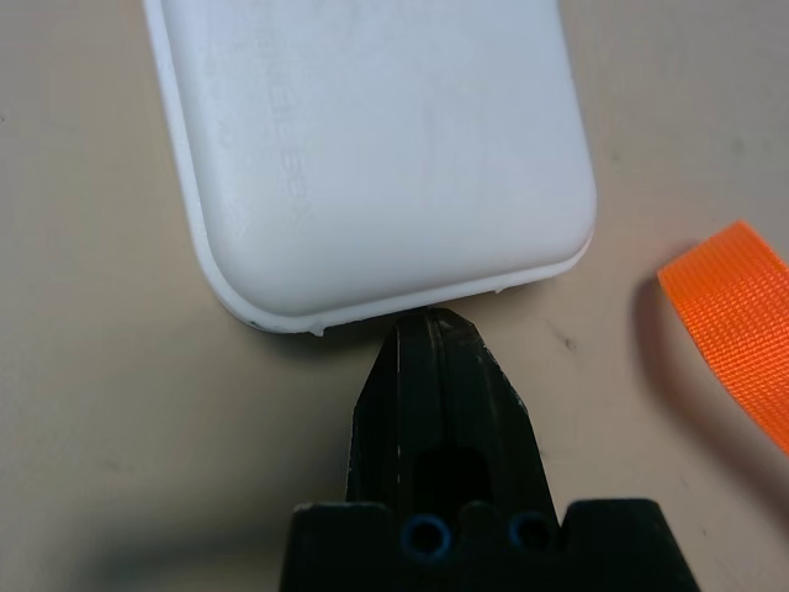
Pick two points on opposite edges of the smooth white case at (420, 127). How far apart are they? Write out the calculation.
Physical size ≈ 8.8 cm
Endpoints: (180, 177), (575, 95)
Apparent size = √((575 − 180)² + (177 − 95)²) = 403 px
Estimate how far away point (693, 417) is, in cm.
14.6
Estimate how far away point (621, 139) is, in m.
0.152
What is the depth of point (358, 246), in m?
0.093
